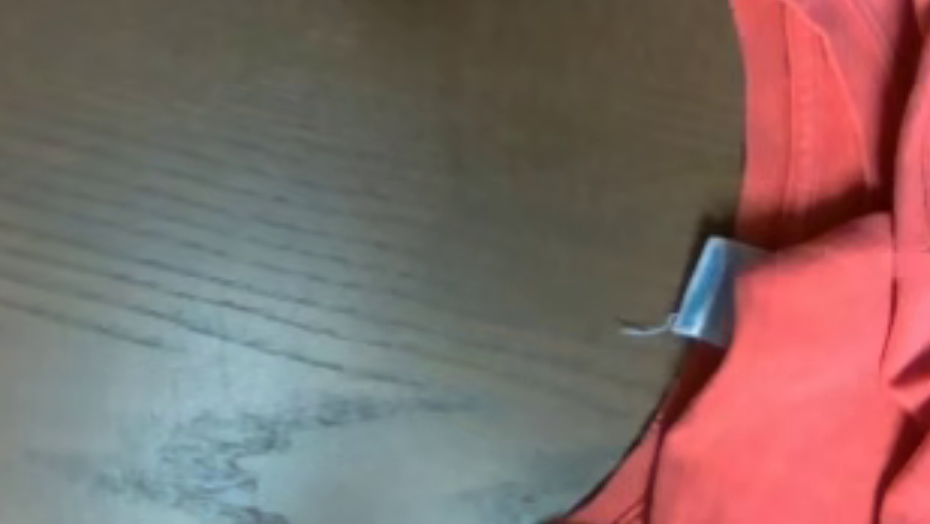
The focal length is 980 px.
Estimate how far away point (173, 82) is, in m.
0.261
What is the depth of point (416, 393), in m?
0.289
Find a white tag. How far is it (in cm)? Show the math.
Location: (705, 311)
Opposite edges: (678, 336), (716, 237)
Apparent span = √((716 - 678)² + (336 - 237)²) = 106 px
Actual span ≈ 3.2 cm
Depth = focal length × actual span / apparent span = 980 × 3.2 / 106 = 29.6 cm
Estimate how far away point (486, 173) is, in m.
0.281
